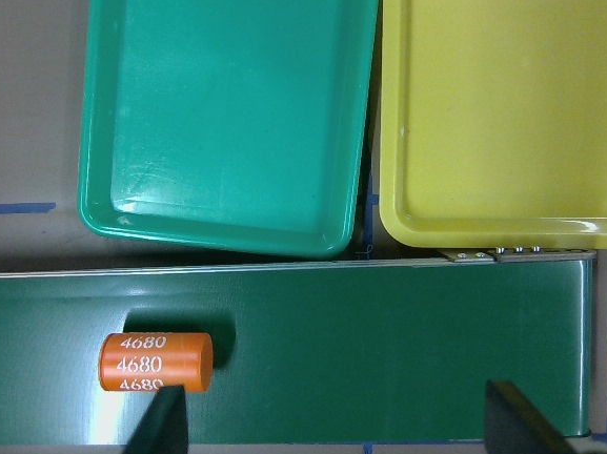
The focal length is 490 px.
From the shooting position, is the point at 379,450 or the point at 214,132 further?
the point at 379,450

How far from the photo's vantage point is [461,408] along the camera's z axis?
1.340ft

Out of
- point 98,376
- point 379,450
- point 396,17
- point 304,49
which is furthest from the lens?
point 379,450

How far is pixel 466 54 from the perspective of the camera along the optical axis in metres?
0.442

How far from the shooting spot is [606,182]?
1.483 feet

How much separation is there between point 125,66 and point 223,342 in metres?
0.268

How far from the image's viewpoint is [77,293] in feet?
1.337

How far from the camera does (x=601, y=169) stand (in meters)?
0.451

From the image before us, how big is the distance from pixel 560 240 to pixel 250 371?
294 millimetres

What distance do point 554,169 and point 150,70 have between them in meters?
0.384

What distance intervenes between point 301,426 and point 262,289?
0.121 metres

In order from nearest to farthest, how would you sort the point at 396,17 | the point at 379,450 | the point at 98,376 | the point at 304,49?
the point at 98,376 < the point at 396,17 < the point at 304,49 < the point at 379,450

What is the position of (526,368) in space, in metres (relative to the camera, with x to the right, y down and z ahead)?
(0.182, 0.115, 0.403)

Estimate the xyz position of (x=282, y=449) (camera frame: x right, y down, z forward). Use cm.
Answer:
(-2.1, 22.1, 49.1)

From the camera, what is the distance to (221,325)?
0.408 meters

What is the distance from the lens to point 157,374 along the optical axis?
1.258ft

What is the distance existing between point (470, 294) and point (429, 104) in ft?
0.574

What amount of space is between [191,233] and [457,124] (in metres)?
0.263

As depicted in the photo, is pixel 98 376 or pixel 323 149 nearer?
pixel 98 376

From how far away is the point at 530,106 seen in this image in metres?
0.446

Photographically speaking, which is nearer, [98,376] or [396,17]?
[98,376]

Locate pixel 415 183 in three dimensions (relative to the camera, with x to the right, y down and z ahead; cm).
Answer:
(10.3, -4.1, 45.6)

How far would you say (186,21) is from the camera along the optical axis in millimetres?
445
